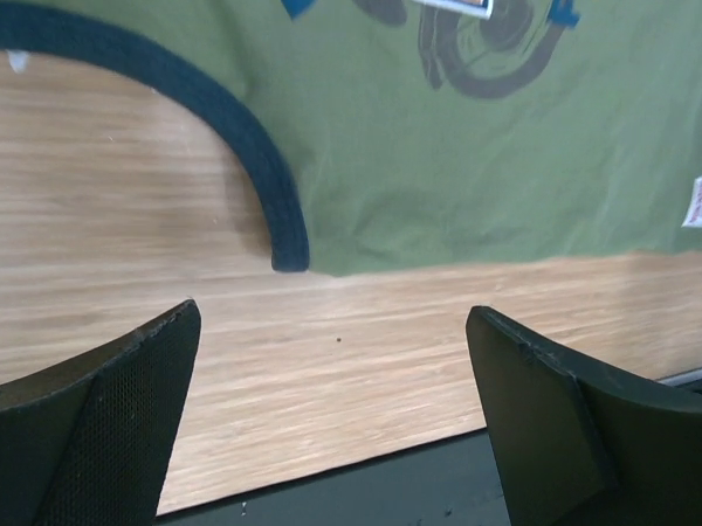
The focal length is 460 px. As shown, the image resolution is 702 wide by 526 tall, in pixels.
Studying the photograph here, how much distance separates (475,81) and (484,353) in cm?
17.6

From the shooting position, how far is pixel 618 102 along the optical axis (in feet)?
1.004

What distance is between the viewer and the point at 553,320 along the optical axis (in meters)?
0.336

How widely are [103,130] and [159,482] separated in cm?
13.9

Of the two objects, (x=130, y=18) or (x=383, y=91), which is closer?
(x=130, y=18)

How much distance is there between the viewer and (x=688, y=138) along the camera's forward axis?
348 mm

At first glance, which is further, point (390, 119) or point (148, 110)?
point (390, 119)

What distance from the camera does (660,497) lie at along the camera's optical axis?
6.4 cm

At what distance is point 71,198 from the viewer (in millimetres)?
185

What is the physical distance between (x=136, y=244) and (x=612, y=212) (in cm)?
31.5

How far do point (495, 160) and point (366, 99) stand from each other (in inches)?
3.64

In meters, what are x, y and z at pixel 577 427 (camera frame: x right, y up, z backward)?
(0.041, -0.030, -0.083)

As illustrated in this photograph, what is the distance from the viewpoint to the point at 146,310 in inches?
8.24

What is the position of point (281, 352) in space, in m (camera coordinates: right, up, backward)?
(-0.037, -0.048, -0.245)

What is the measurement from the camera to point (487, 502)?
352 millimetres

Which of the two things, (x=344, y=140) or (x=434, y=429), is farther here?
(x=434, y=429)

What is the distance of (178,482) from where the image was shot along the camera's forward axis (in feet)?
0.783

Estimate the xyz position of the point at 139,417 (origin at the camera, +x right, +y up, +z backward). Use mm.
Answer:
(-47, -35, -102)

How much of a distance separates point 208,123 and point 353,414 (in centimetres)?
18.3

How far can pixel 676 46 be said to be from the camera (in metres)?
0.315

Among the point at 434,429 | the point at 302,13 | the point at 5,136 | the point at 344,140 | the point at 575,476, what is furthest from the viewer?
the point at 434,429

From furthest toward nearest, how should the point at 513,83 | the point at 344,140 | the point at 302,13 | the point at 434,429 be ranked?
the point at 434,429 → the point at 513,83 → the point at 344,140 → the point at 302,13

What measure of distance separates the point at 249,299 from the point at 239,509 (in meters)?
0.124
